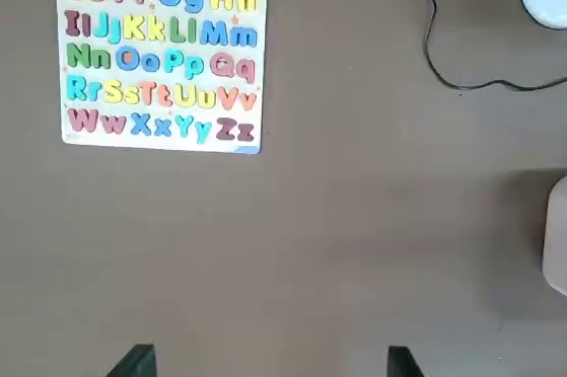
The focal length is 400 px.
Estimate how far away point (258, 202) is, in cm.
62.2
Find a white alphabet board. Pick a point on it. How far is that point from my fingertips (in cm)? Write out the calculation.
Where the fingertips would meet: pixel (274, 352), depth ~ 15.6 cm
White alphabet board: pixel (162, 67), depth ~ 57.9 cm
Ahead = object depth - fingertip depth = 57.9 - 15.6 = 42.3 cm
Right of the fingertips ~ -18.7 cm
Down from the fingertips ~ -28.3 cm
Straight-line distance = sqrt(ahead**2 + right**2 + down**2) = sqrt(42.3**2 + (-18.7)**2 + (-28.3)**2) = 54.2 cm
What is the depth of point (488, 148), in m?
0.61
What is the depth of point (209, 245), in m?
0.63
